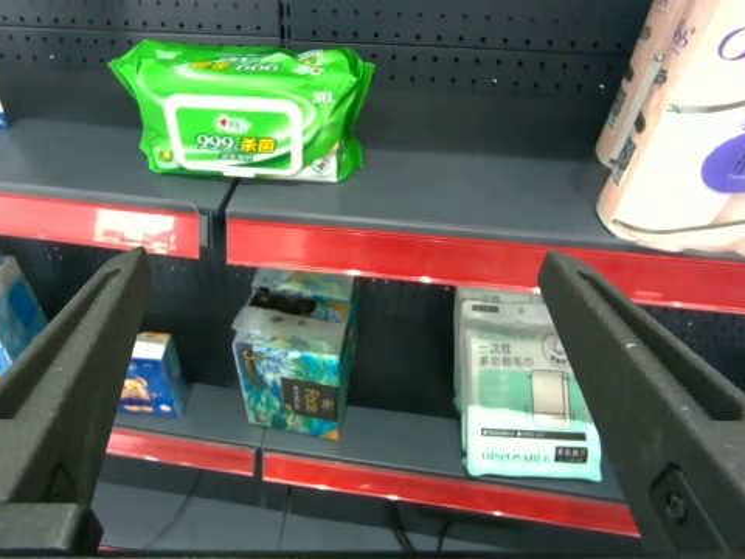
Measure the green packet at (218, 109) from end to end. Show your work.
Actual size ≈ 18.5 cm
Opposite edges: (138, 107), (357, 115)
Size in pixels = √((357 - 138)² + (115 - 107)²) = 219 px
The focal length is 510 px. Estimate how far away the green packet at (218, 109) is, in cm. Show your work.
Depth = focal length · actual size / size in pixels = 510 · 18.5 / 219 = 43.1 cm
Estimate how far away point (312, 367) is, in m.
0.603
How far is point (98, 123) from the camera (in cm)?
54.9
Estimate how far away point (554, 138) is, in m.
0.531
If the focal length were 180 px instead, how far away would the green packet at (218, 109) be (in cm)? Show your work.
Depth = focal length · actual size / size in pixels = 180 · 18.5 / 219 = 15.2 cm
